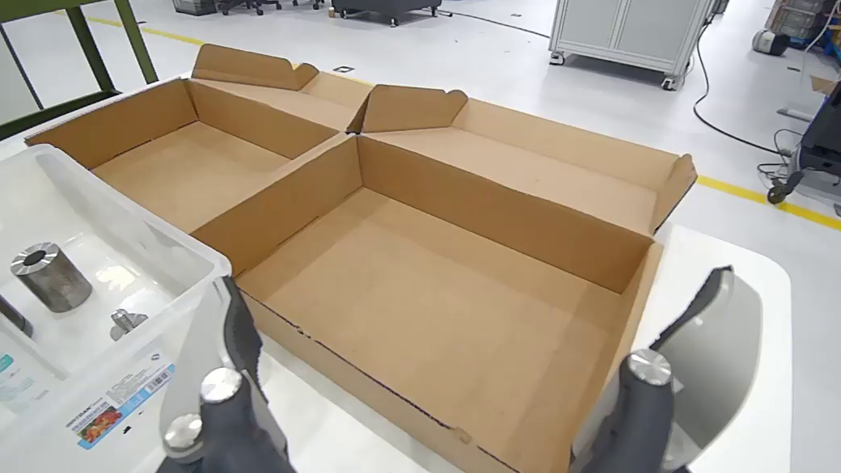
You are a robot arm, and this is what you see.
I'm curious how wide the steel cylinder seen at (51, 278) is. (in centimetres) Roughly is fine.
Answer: 4
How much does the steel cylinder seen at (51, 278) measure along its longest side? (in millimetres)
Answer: 63
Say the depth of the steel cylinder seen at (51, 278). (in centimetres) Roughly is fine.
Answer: 31
